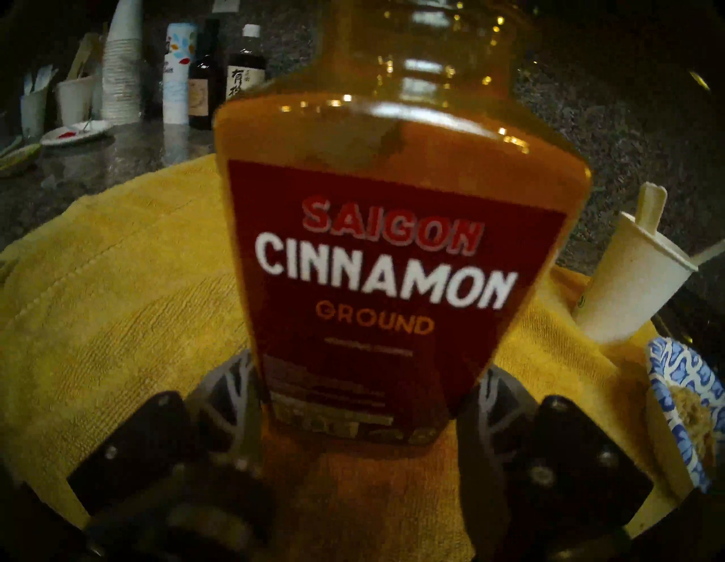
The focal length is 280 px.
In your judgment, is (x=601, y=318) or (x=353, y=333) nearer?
(x=353, y=333)

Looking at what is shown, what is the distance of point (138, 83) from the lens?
448 millimetres

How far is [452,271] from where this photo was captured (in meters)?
0.056

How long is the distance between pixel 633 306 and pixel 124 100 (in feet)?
2.794

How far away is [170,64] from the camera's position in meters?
0.441

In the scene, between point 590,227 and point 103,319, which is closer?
point 103,319

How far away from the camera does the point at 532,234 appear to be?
0.051 meters

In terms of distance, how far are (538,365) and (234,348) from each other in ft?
0.627

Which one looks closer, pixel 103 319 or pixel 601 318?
pixel 103 319

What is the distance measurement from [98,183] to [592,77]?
2.403 ft

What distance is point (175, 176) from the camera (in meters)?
0.291

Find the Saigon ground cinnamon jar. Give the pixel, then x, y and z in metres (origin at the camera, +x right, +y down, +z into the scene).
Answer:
(388, 243), at (0.005, -0.007, 0.053)

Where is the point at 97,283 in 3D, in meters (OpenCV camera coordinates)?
(-0.166, 0.001, 0.146)

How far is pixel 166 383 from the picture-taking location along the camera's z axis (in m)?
0.115

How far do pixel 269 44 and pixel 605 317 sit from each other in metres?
0.675

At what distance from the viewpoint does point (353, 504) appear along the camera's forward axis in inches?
3.83

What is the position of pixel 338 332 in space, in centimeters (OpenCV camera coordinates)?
(-0.6, 1.3, 6.8)

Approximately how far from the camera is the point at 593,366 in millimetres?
175
